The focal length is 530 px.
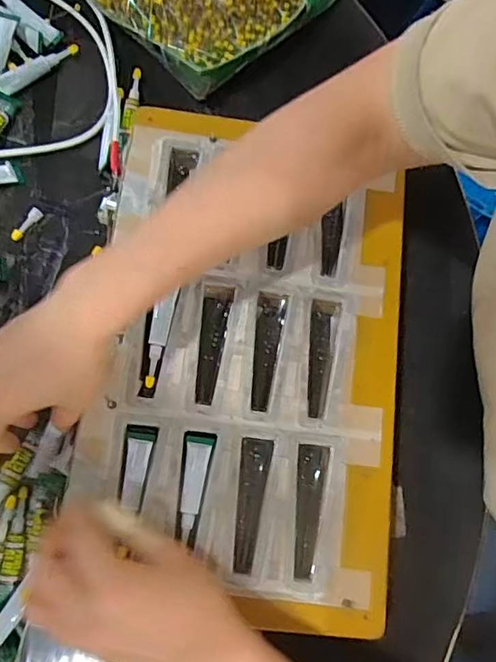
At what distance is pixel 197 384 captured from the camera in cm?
39.1

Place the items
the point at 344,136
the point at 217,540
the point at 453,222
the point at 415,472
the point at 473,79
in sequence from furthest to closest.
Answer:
the point at 453,222, the point at 415,472, the point at 217,540, the point at 344,136, the point at 473,79

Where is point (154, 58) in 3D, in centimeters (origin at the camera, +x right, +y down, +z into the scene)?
(-8.4, -24.0, 48.9)

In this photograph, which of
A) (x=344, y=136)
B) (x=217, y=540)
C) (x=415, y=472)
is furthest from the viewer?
(x=415, y=472)

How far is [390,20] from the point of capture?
605 mm

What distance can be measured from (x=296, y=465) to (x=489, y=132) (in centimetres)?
23.9

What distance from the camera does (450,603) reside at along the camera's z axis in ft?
1.268

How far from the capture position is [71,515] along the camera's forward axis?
0.315m

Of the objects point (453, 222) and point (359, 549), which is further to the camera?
point (453, 222)

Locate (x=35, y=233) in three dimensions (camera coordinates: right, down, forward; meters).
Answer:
(-0.178, -0.079, 0.451)

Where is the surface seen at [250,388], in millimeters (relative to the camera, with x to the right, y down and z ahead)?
(2, 44, 388)

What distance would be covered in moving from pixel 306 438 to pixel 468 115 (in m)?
0.227

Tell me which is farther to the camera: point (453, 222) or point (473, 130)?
point (453, 222)

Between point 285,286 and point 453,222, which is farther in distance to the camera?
point 453,222

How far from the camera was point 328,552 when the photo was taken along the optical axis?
36.3 centimetres

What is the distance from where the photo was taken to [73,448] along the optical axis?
14.54 inches

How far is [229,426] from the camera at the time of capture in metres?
0.378

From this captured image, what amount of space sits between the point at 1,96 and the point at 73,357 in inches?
11.60

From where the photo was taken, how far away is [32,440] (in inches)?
15.59

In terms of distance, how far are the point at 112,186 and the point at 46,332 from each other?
6.72 inches

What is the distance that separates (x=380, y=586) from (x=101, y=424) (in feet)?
0.744

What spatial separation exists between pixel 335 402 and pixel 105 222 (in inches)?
9.10

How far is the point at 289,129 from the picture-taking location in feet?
1.035
